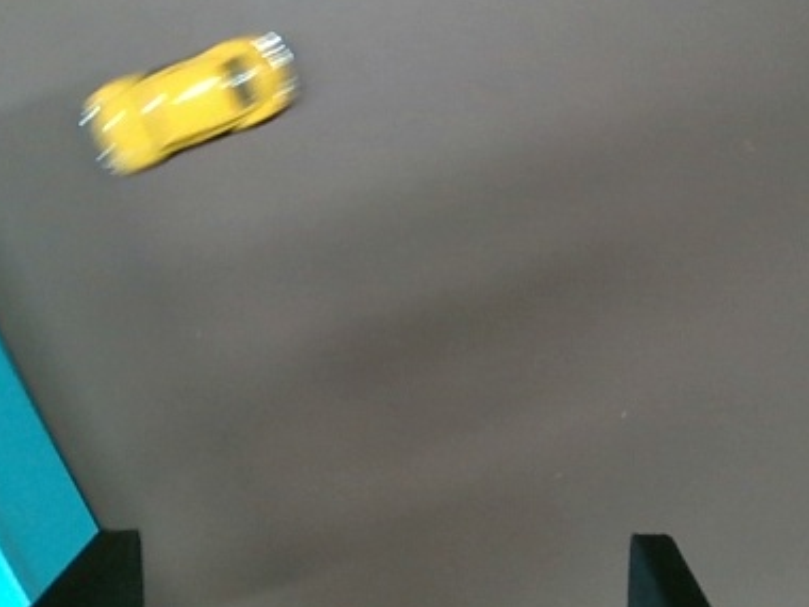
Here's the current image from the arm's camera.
The car: how wide? (Unit: centimeters) Answer: 4.6
Can u tell how long the car is
(Unit: centimeters) Answer: 12.4
